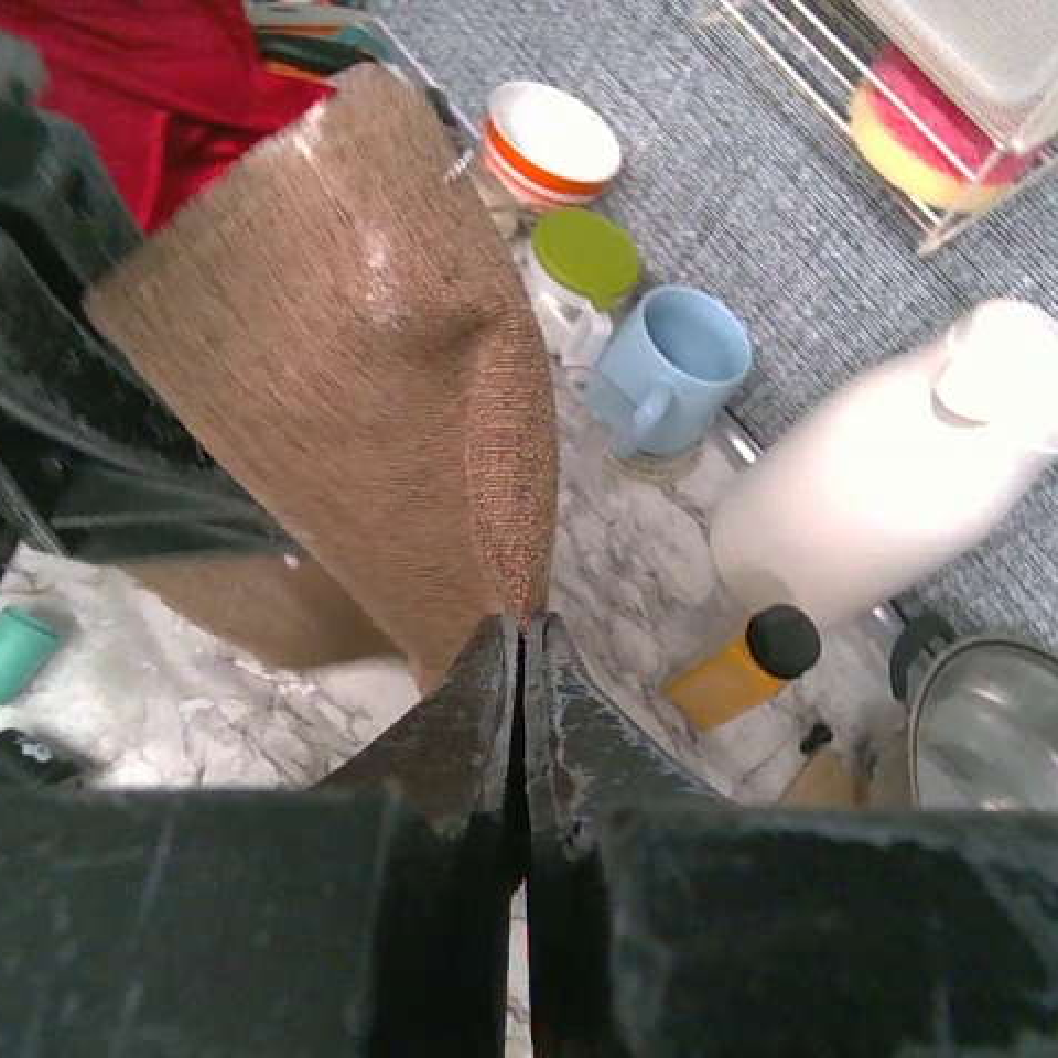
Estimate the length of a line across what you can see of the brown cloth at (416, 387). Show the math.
Physical size ≈ 8.5 cm
Edge pixels: (227, 174), (552, 540)
Apparent size = √((552 − 227)² + (540 − 174)²) = 489 px
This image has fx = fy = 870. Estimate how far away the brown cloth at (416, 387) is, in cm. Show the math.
Distance = focal length × physical size / apparent size = 870 × 8.5 / 489 = 15.1 cm
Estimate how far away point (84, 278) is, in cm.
15.7
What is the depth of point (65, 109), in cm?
56.1
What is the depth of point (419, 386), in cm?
15.8
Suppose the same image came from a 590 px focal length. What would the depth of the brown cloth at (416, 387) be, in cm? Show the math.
Distance = focal length × physical size / apparent size = 590 × 8.5 / 489 = 10.3 cm
